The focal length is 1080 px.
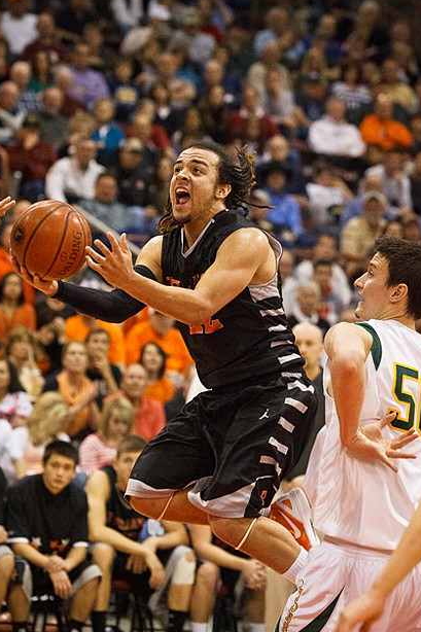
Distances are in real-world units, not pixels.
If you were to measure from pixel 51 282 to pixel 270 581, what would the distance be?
9.08 feet

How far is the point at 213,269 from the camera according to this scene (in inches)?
174

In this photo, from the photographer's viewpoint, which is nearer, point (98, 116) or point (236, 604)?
point (236, 604)

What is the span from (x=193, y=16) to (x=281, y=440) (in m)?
12.1

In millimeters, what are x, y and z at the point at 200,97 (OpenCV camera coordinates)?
(-136, -2897, 14349)

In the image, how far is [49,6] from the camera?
1510 cm

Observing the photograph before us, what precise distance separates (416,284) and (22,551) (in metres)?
3.60

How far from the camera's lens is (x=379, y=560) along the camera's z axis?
369cm

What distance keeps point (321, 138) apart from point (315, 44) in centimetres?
239

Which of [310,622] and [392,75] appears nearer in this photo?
[310,622]

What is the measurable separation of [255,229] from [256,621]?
3268 millimetres

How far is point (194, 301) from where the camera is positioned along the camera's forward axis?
13.9 feet

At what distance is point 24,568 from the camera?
648 centimetres

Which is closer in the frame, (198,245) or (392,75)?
(198,245)

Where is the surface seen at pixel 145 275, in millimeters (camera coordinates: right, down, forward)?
(-285, -178, 4754)

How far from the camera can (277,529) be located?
4.51m

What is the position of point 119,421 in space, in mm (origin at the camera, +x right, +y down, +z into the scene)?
(-640, 745, 7647)

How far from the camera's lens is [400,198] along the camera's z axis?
1362 cm

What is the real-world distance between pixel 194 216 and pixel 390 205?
916 cm

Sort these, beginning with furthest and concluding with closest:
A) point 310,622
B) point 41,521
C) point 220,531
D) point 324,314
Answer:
point 324,314 → point 41,521 → point 220,531 → point 310,622

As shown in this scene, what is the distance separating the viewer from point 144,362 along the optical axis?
29.6 ft

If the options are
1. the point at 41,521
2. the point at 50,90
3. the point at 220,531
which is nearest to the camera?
the point at 220,531

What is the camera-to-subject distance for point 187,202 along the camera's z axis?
15.5 ft
